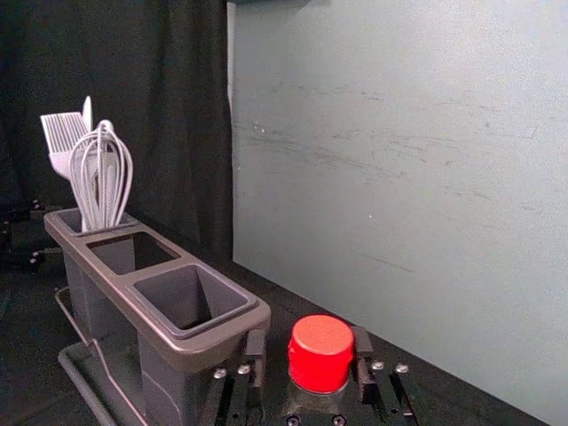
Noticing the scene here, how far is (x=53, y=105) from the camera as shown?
74.5 cm

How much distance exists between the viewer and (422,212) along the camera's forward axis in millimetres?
670

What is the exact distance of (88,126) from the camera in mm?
299

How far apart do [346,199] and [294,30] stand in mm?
387

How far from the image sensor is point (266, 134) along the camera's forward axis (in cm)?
88.5

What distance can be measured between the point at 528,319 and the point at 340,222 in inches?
15.34

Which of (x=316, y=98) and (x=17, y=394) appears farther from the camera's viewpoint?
(x=316, y=98)

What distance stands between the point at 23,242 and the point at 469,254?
0.826m

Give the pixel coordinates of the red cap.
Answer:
(319, 351)

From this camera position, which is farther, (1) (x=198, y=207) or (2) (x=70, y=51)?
(1) (x=198, y=207)

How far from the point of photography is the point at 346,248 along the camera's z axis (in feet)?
2.636

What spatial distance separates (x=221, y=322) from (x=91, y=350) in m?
0.206

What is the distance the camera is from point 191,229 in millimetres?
1024

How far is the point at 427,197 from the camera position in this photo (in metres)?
0.657

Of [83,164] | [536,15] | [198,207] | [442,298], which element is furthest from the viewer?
[198,207]

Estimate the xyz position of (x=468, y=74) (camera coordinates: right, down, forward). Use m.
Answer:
(0.303, -0.229, 0.568)

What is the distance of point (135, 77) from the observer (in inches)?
32.23

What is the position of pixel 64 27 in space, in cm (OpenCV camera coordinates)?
(-45.1, -38.5, 71.3)
